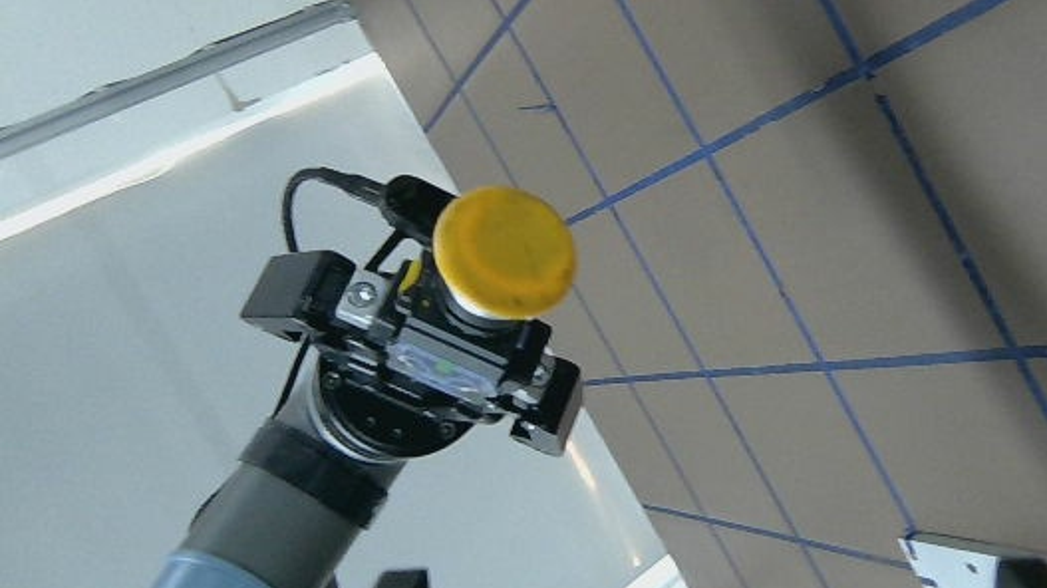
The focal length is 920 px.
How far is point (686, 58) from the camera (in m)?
0.834
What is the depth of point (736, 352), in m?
1.030
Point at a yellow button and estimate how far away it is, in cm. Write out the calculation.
Location: (501, 243)
Edges: (434, 253), (575, 253)
Size in pixels = 575 - 434 = 141 px
Physical size ≈ 4.2 cm
Depth = focal length × physical size / size in pixels = 920 × 4.2 / 141 = 27.4 cm
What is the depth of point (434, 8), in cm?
122.8
